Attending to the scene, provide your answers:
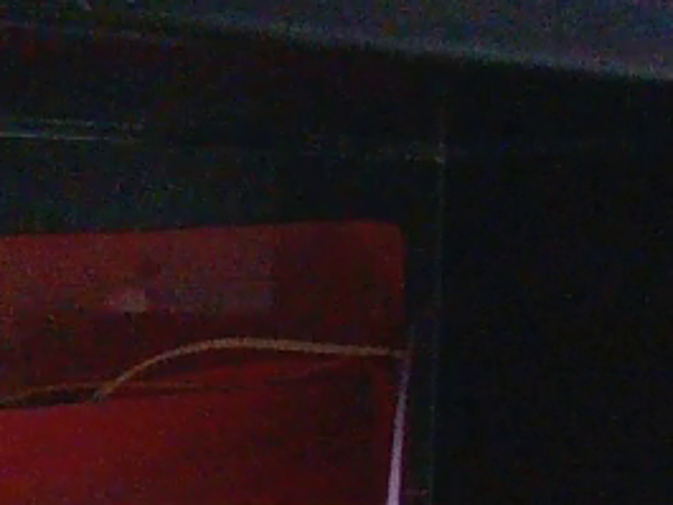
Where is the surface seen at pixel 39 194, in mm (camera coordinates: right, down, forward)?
(-35, -7, 121)

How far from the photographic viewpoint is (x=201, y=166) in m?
0.130

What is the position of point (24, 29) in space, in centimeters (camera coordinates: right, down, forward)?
(-1.6, -1.1, 5.2)

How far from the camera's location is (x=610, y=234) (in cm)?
11.2

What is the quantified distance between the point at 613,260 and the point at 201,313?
0.052 m

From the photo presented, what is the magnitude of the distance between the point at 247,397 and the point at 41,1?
89mm

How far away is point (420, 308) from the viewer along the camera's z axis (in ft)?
0.469

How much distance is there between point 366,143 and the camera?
139 mm

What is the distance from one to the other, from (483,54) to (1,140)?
7.6 cm

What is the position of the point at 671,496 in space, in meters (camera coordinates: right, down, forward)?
(0.036, 0.026, 0.104)

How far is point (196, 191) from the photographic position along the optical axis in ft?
0.425

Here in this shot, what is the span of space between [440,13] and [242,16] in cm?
1.2

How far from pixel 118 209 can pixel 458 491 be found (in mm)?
60

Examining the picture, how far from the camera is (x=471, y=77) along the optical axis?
0.222ft

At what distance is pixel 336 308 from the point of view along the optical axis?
0.451 ft

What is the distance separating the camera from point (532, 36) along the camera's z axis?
0.204 feet

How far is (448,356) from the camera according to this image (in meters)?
0.142
